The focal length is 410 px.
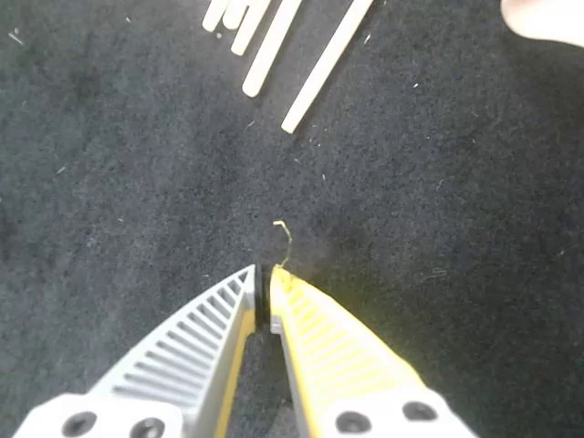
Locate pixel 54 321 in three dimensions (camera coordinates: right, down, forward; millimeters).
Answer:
(-77, 37, 141)

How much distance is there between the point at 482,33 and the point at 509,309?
0.096 meters

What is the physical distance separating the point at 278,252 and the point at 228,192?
0.027 m

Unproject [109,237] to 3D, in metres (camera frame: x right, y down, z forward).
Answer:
(-0.059, 0.008, 0.143)

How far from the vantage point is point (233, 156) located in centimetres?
14.5

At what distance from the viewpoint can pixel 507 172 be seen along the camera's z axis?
14.2 cm

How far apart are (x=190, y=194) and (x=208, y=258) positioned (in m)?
0.023

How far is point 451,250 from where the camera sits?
0.459ft

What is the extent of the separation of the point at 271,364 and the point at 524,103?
0.406 feet

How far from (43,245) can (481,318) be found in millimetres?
150

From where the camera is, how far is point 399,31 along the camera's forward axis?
14.7 cm

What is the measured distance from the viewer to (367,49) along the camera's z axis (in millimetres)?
147

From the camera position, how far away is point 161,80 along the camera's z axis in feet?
0.486

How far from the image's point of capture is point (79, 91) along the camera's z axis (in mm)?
149

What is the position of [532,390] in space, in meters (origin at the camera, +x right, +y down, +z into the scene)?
(0.081, 0.057, 0.135)

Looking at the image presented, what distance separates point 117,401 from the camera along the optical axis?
0.247 feet

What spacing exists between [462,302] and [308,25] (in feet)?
0.359

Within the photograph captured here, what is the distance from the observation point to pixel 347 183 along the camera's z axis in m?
0.143
